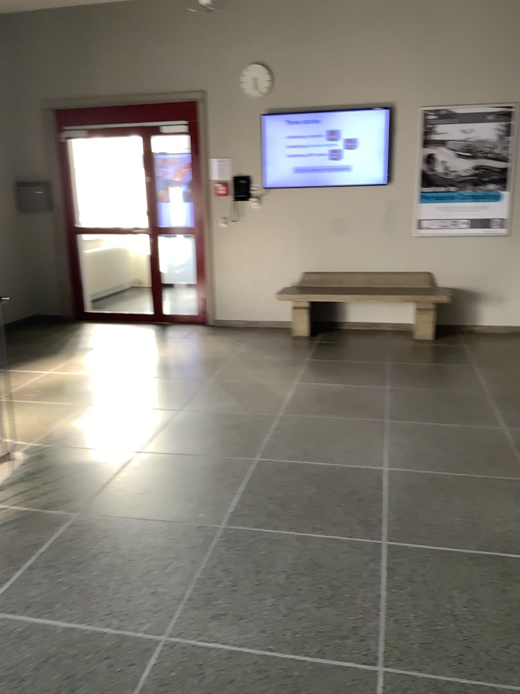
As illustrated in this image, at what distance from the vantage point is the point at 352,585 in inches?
83.0

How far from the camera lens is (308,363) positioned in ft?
16.3

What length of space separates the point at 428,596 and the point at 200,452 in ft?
5.10

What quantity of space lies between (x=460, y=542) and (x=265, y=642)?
0.95 m

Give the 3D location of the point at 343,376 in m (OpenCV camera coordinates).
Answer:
(0.65, 0.25, 4.55)

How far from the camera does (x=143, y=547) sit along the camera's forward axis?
93.8 inches

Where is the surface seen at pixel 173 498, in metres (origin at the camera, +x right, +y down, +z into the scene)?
(-0.42, 0.73, 2.77)

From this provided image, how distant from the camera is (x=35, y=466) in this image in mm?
3160

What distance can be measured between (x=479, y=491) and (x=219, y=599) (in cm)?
140

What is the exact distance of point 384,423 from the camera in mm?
3623

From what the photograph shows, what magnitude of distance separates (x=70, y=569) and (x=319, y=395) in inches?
89.2

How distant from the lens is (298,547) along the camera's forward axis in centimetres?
235

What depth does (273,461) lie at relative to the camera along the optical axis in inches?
123

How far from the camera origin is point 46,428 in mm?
3672

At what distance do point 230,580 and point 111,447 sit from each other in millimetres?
1446

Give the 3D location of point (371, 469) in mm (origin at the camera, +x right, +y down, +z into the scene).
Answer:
(571, 643, 3012)

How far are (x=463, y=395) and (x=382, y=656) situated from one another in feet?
8.44

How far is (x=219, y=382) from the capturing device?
4516 mm
